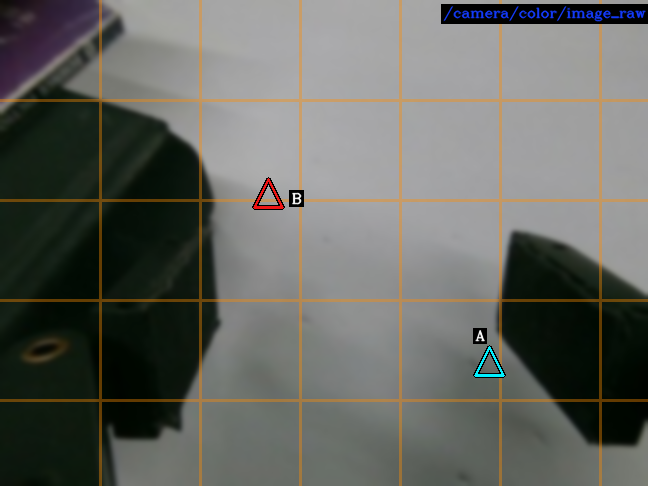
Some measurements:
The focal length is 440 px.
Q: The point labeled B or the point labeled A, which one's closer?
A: point labeled A
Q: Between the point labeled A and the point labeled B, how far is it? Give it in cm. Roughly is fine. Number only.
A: 8
